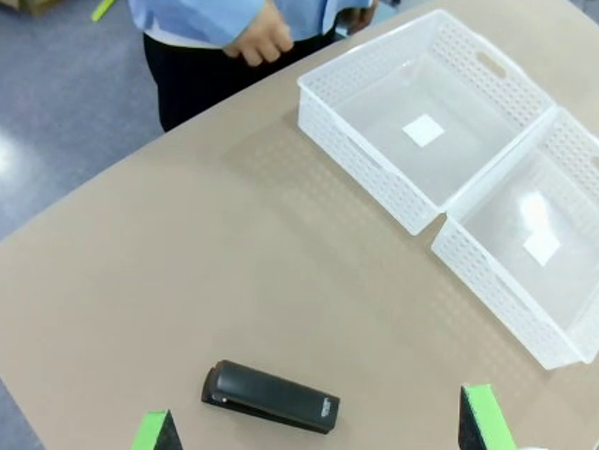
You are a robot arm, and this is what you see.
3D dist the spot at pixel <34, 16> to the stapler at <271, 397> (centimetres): 218.4
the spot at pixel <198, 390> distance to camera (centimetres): 44.2
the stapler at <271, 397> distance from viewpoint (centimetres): 40.2
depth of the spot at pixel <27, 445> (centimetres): 112.5
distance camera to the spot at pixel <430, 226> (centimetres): 57.3
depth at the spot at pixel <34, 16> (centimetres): 192.4
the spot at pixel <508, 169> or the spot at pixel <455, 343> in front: spot at pixel <455, 343>
